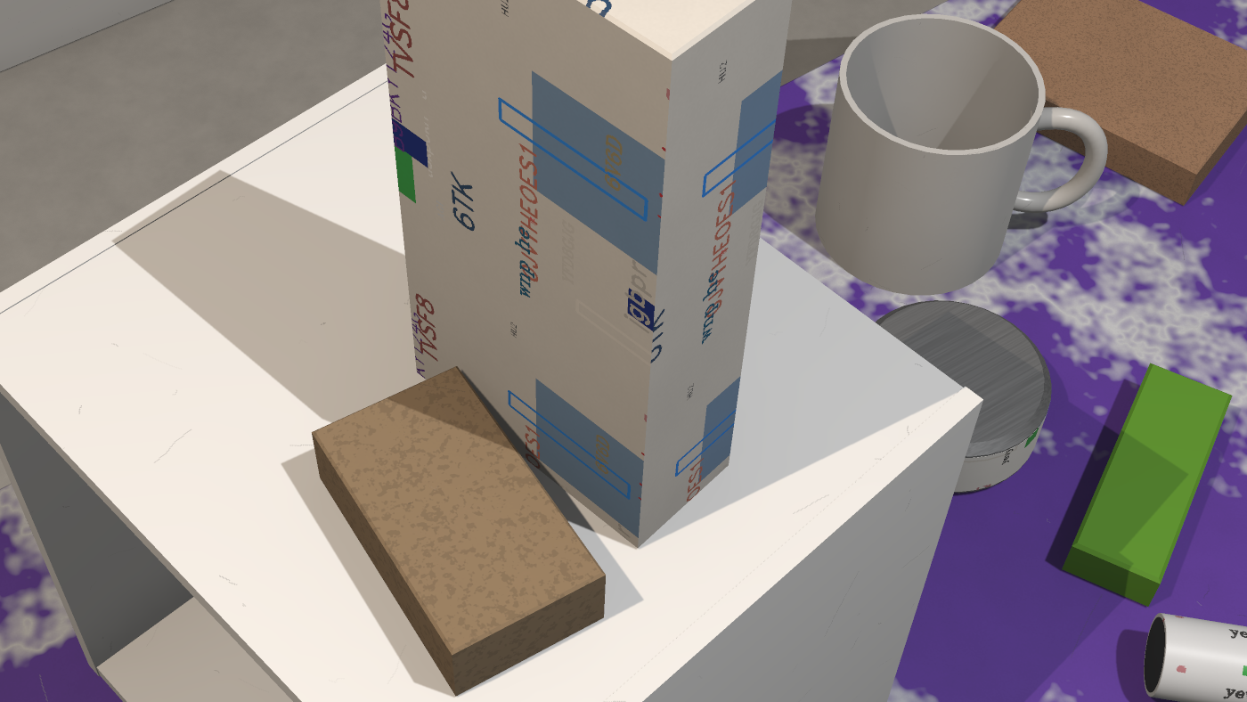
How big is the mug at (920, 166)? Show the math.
Physical size ≈ 12.8 cm
Edges: (831, 257), (1029, 57)
Apparent size = √((1029 − 831)² + (257 − 57)²) = 281 px
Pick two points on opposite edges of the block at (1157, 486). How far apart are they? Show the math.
Physical size ≈ 3.7 cm
Edges: (1106, 465), (1191, 501)
Apparent size = √((1191 − 1106)² + (501 − 465)²) = 92 px
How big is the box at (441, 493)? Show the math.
Physical size ≈ 8.3 cm
Edges: (383, 399), (540, 651)
Apparent size = √((540 − 383)² + (651 − 399)²) = 297 px
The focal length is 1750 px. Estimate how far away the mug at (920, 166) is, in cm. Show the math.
Depth = focal length × physical size / apparent size = 1750 × 12.8 / 281 = 79.7 cm
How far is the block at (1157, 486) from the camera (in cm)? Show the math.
Depth = focal length × physical size / apparent size = 1750 × 3.7 / 92 = 70.4 cm
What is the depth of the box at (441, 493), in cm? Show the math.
Depth = focal length × physical size / apparent size = 1750 × 8.3 / 297 = 48.9 cm
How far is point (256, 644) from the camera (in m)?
0.461
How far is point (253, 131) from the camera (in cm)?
210.1
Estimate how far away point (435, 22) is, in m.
0.397
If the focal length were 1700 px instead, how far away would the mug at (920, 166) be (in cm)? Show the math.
Depth = focal length × physical size / apparent size = 1700 × 12.8 / 281 = 77.4 cm
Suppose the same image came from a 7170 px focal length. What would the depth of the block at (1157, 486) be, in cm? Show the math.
Depth = focal length × physical size / apparent size = 7170 × 3.7 / 92 = 288.4 cm
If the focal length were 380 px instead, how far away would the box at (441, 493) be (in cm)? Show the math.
Depth = focal length × physical size / apparent size = 380 × 8.3 / 297 = 10.6 cm
